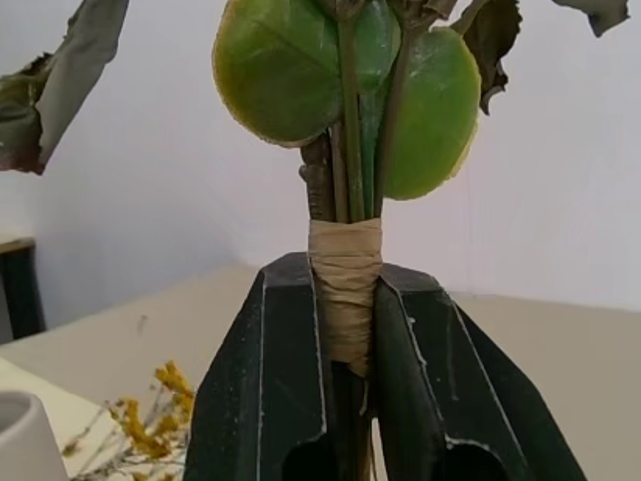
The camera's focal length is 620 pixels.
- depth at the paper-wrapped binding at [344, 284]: 9cm.
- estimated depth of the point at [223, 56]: 9cm.
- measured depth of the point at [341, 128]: 9cm.
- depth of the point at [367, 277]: 9cm.
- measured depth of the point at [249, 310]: 8cm.
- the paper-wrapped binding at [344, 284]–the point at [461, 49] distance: 4cm.
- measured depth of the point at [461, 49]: 9cm.
